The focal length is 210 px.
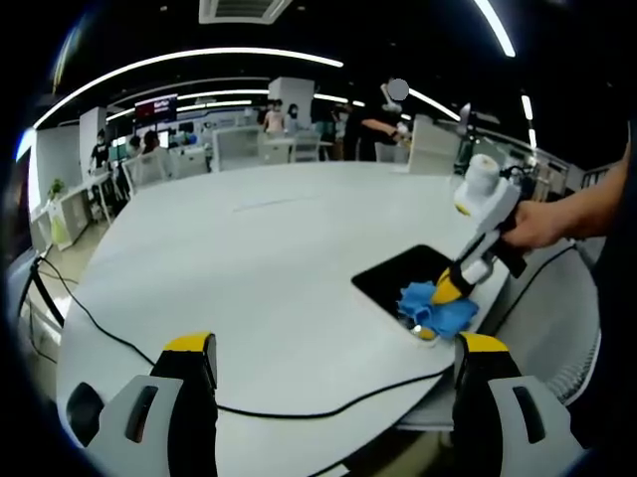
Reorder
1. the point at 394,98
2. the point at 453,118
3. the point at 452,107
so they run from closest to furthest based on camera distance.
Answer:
the point at 394,98 < the point at 452,107 < the point at 453,118

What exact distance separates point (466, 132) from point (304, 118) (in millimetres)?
4045

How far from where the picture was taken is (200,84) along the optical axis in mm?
3290

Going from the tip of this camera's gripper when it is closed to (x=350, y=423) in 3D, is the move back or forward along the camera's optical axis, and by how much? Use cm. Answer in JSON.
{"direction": "forward", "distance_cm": 2.1}

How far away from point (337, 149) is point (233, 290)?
3.550 metres

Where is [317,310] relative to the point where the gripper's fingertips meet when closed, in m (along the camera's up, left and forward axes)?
(-0.041, 0.015, 0.150)

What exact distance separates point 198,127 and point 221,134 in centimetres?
364.4

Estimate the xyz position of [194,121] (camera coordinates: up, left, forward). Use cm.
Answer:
(286.0, 319.0, 361.4)

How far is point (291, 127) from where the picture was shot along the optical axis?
418.5 cm

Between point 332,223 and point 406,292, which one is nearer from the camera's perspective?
point 406,292

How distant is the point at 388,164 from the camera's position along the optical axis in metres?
1.571

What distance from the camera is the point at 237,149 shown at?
1609 mm

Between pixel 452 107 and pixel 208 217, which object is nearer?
pixel 208 217

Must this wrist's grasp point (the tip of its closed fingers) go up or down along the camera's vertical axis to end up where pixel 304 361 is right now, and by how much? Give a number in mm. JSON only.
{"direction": "down", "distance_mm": 81}

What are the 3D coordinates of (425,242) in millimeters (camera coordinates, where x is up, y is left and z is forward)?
(0, -225, 463)

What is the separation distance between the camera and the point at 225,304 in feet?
0.865

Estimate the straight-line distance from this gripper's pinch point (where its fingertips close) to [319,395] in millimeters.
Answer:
114

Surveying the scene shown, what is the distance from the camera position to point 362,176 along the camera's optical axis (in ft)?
3.429

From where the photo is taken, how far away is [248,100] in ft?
13.431

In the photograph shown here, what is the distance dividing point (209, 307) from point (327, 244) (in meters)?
0.253

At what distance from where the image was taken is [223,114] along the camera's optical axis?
398.9 cm

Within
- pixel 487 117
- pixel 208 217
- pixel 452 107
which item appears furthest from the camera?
pixel 452 107

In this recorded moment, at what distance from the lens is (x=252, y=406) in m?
0.151

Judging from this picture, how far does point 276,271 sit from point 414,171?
1206 millimetres

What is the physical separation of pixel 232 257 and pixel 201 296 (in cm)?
10.6

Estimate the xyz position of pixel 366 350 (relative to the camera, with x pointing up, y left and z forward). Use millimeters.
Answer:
(-127, -44, 225)
